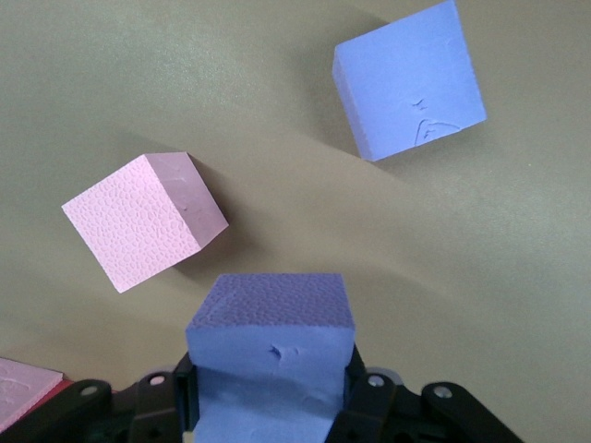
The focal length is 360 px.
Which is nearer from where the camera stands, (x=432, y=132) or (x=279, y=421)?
(x=279, y=421)

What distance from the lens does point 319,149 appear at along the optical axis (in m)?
0.245

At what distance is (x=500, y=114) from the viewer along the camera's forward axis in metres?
0.233

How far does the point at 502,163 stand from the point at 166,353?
0.945 feet

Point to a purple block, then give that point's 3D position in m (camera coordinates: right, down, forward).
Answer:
(271, 337), at (-0.009, 0.038, 0.123)

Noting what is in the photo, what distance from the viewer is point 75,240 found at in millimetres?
273

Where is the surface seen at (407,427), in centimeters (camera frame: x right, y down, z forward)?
(3.2, 5.9, 10.4)

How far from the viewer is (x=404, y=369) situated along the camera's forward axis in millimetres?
276

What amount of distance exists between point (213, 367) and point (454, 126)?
158 mm

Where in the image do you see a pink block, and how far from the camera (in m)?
(138, 221), 0.200 m

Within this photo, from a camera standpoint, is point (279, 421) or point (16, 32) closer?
point (279, 421)

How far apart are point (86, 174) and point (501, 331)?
0.329 meters

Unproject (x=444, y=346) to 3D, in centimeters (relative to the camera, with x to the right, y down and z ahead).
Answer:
(11.1, 9.2, 27.0)

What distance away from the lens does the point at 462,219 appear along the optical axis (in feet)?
0.817

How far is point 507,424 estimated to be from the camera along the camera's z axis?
0.280m

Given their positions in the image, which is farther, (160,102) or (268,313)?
(160,102)

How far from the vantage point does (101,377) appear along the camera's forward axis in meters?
0.297

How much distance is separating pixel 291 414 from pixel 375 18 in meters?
0.229

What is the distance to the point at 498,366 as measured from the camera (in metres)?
0.270
